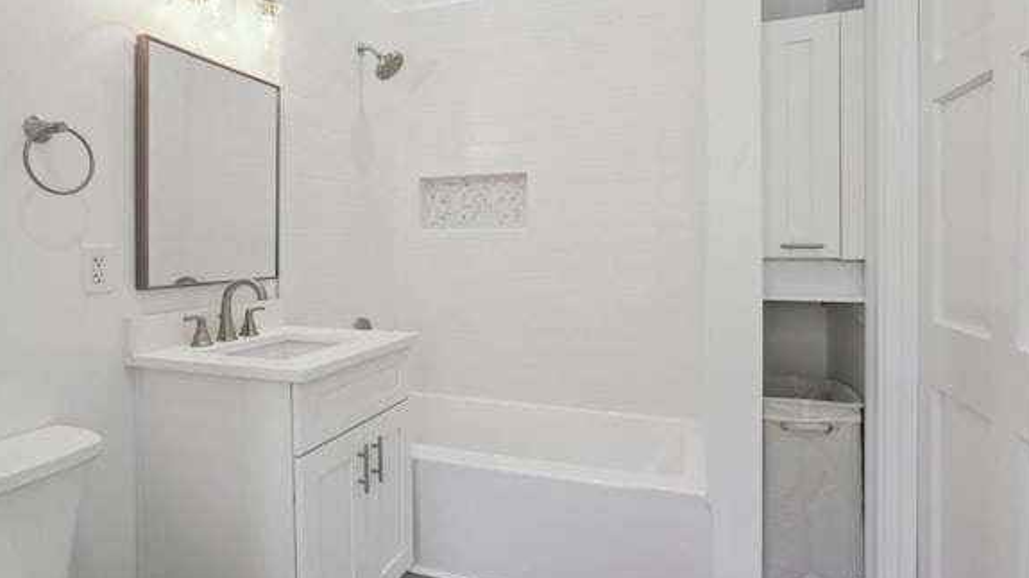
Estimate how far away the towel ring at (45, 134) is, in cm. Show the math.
Endpoints: (58, 120), (58, 196)
Physical span ≈ 17.6 cm
Apparent span = 196 − 120 = 76 px
Focal length ≈ 580 px
Depth = focal length × physical span / apparent span = 580 × 17.6 / 76 = 134.3 cm
